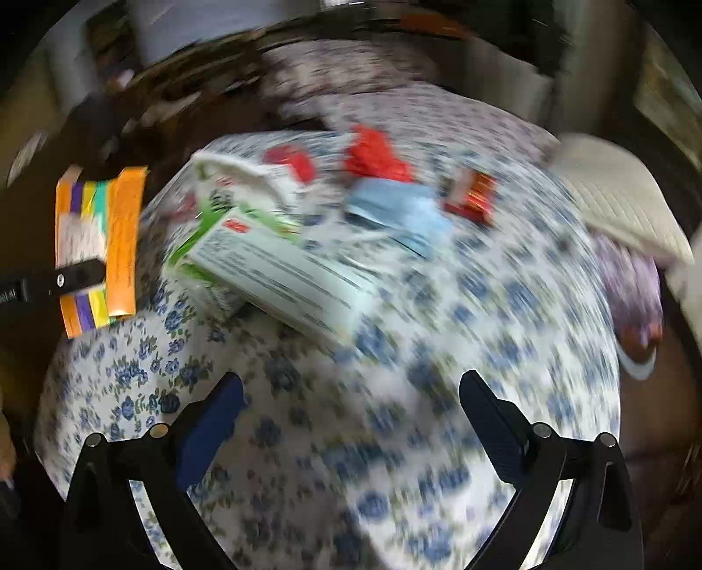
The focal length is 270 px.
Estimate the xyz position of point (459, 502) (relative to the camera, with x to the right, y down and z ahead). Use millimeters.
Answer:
(52, 99, 96)

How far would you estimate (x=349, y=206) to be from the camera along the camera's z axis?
18.0cm

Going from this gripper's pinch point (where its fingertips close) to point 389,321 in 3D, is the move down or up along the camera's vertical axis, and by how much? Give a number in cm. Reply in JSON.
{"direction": "up", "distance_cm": 2.4}

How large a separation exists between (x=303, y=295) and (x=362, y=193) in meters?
0.085

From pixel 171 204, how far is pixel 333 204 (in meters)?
0.183

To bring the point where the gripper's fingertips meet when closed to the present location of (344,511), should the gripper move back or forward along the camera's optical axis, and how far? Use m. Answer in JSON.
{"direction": "back", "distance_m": 0.030}

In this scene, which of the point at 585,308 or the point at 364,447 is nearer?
the point at 364,447

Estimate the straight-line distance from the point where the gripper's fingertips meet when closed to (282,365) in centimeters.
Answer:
4.0

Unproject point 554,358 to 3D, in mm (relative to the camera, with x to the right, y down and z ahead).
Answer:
(125, 37, 130)

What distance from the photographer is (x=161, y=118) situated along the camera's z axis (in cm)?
76.0

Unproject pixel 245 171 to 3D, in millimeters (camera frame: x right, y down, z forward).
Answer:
(-58, -69, 126)

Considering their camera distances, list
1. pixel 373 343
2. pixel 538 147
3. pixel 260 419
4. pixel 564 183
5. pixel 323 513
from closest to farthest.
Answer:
pixel 323 513
pixel 260 419
pixel 373 343
pixel 564 183
pixel 538 147

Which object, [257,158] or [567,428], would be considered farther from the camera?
[257,158]

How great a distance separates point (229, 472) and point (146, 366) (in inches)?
3.61

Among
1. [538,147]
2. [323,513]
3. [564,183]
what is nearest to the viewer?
[323,513]

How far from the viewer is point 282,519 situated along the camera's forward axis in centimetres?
9.6

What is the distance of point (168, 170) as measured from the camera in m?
1.192

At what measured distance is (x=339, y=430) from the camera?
0.396ft

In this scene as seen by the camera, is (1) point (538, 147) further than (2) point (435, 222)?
Yes

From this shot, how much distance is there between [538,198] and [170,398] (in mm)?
350

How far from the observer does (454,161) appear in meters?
0.245

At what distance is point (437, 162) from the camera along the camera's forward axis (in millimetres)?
243

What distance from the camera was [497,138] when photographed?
0.687m

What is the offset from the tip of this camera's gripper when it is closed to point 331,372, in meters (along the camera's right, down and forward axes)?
(-0.012, 0.002, 0.008)

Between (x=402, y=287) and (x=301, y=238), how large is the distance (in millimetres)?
81

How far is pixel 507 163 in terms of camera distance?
0.249 m

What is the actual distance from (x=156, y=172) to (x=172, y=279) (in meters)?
1.578
